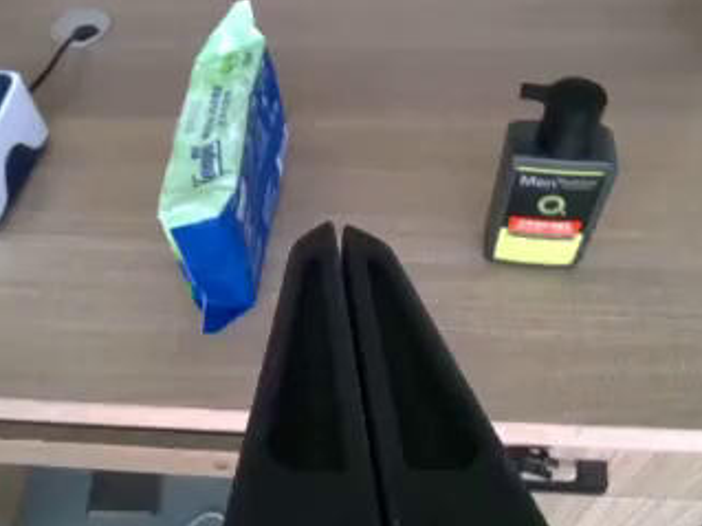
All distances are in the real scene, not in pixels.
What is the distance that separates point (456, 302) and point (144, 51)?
1.241ft

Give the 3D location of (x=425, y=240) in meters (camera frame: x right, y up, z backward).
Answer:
(0.053, 0.016, -0.529)

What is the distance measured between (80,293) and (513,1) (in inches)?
19.26

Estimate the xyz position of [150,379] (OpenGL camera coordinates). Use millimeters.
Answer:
(-129, -75, -451)

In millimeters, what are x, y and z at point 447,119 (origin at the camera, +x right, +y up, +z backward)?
(78, 117, -608)

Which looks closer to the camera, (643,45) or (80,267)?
(80,267)

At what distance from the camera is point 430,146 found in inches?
23.21

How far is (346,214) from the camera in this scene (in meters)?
0.542

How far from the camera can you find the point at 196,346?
0.467m

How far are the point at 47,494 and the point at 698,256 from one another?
39.18 inches

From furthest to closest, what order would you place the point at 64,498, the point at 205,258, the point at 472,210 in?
the point at 64,498 → the point at 472,210 → the point at 205,258

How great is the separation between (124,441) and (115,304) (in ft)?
0.331

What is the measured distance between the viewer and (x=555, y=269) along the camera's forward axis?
0.517 meters

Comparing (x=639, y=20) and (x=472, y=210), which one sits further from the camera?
(x=639, y=20)

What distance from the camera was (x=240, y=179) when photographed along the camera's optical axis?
0.431 metres

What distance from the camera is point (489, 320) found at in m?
0.488

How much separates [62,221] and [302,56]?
265mm

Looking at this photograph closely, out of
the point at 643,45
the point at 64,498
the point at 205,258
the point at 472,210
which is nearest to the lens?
the point at 205,258

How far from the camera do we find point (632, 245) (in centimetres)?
53.4

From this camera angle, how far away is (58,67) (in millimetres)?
642

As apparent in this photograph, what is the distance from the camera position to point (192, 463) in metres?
0.545

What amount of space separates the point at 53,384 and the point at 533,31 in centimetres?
51.6

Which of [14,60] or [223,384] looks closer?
[223,384]
